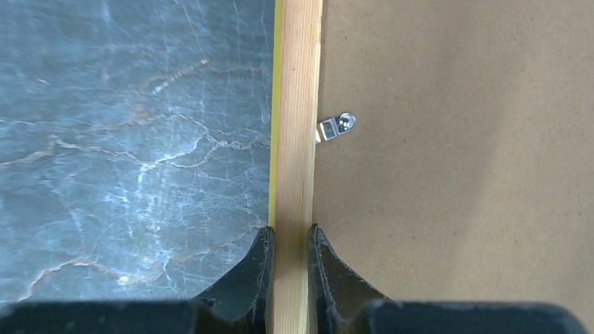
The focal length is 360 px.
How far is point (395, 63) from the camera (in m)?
0.18
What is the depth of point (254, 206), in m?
0.20
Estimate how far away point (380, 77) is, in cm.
18.3
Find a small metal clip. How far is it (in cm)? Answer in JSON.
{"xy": [337, 125], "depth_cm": 18.5}
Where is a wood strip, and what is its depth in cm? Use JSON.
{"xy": [300, 18], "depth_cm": 14.4}
